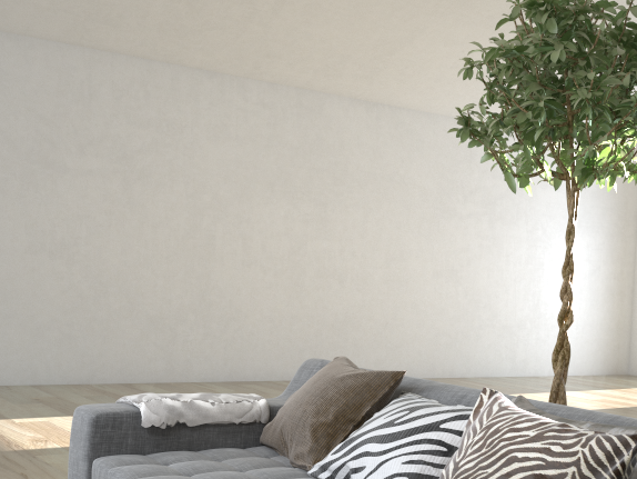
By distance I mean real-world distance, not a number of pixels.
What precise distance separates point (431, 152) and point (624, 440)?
8479 mm

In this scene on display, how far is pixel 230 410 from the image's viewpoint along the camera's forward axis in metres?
3.35

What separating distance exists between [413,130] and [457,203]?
93 centimetres

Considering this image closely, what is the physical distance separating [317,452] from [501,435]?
93 cm

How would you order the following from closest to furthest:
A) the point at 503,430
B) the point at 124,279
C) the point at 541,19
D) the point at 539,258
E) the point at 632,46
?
1. the point at 503,430
2. the point at 541,19
3. the point at 632,46
4. the point at 124,279
5. the point at 539,258

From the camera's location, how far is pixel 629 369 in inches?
464

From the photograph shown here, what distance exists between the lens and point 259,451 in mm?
3301

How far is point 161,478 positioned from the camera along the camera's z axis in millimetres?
2791

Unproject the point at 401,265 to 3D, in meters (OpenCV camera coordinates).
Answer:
(0.84, 0.26, 10.12)

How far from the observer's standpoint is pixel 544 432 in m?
2.07

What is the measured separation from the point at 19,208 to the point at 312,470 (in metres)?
6.01

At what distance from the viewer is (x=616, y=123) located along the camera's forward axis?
2.98 meters

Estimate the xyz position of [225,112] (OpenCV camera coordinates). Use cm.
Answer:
(-81, -113, 919)

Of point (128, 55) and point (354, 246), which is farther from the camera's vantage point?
point (354, 246)

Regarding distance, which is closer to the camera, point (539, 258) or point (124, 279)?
point (124, 279)

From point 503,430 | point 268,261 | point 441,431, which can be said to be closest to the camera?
point 503,430

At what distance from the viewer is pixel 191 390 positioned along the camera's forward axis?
8.38m

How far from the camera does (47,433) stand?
235 inches

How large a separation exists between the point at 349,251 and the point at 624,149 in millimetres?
6870

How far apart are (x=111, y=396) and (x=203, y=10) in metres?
3.13

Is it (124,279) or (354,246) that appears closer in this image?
(124,279)

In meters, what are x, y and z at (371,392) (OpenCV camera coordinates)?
(0.16, 0.47, 3.01)

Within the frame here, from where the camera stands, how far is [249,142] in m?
9.30
